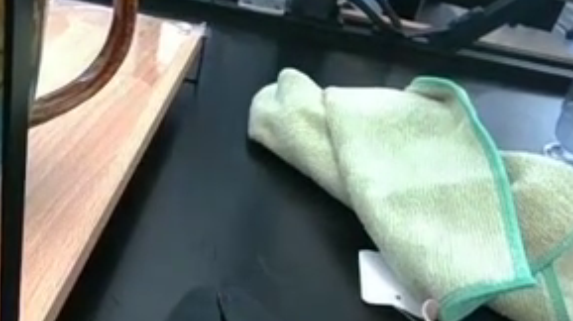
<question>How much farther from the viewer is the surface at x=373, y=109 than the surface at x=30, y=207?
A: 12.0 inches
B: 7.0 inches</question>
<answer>B: 7.0 inches</answer>
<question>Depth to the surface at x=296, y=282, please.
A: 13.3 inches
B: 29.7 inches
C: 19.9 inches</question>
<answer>A: 13.3 inches</answer>
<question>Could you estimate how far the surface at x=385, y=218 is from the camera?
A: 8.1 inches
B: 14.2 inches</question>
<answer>B: 14.2 inches</answer>
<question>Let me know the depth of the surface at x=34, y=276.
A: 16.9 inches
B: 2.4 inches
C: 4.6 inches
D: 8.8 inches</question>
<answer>D: 8.8 inches</answer>
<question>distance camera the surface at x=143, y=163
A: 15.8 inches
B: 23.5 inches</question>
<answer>A: 15.8 inches</answer>
